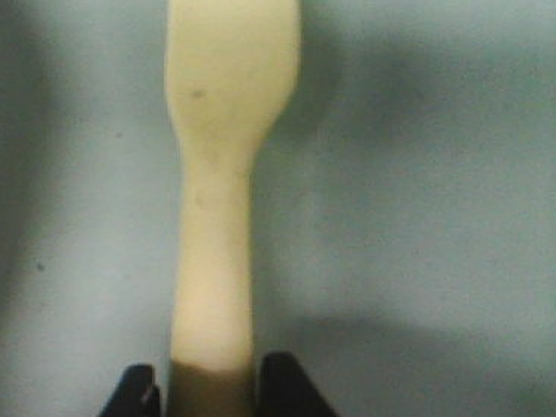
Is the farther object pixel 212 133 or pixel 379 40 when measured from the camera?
pixel 379 40

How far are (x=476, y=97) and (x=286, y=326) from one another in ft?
0.188

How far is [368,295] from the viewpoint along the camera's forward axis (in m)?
0.136

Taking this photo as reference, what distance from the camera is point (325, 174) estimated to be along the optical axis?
0.140m

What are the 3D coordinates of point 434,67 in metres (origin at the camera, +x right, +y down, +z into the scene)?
(0.030, -0.027, 0.145)

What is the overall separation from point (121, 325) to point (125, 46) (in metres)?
0.054

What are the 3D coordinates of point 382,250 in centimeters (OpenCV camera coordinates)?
(1.9, 0.8, 13.8)

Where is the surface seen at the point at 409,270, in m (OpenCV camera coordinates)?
(0.024, 0.011, 0.138)

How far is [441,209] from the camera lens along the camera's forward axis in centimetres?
14.0

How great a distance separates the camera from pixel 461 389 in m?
0.135

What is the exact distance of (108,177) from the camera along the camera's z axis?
0.446 ft

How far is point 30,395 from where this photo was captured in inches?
5.03

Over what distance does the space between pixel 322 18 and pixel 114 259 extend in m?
0.062

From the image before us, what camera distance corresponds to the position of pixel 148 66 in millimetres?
140

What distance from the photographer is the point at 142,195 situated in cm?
13.6

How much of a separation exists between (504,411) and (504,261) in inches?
1.06

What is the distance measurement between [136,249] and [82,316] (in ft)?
0.051

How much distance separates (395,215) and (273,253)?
0.024 m

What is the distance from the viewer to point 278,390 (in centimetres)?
9.9
